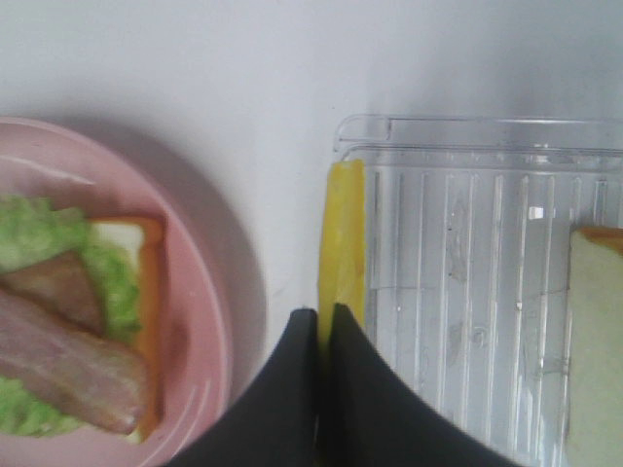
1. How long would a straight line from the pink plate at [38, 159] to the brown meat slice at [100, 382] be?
About 115 mm
